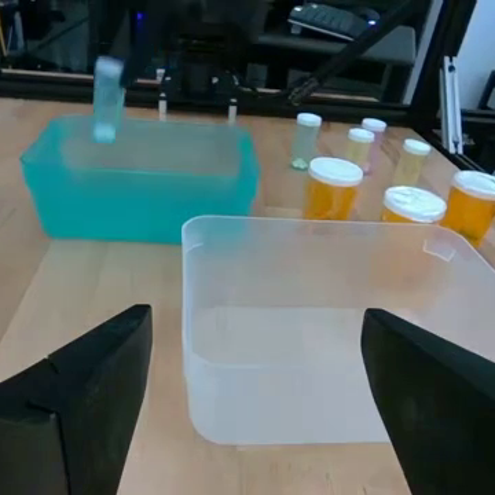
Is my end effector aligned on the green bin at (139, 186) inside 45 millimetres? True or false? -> false
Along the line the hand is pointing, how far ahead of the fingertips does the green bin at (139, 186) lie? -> 250 millimetres
